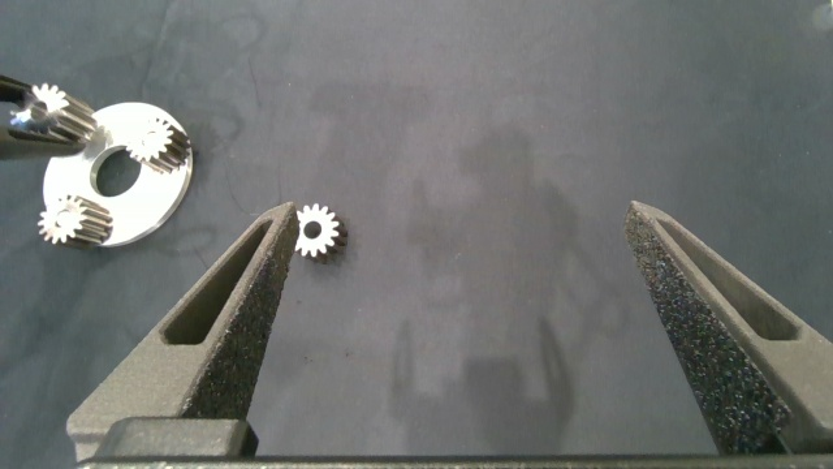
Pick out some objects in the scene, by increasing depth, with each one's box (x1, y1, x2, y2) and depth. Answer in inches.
1. small silver gear: [295, 203, 348, 263]; 12.8 in
2. small silver gear: [38, 195, 112, 248]; 13.5 in
3. small silver gear: [12, 83, 98, 143]; 13.6 in
4. small silver gear: [126, 119, 190, 173]; 14.2 in

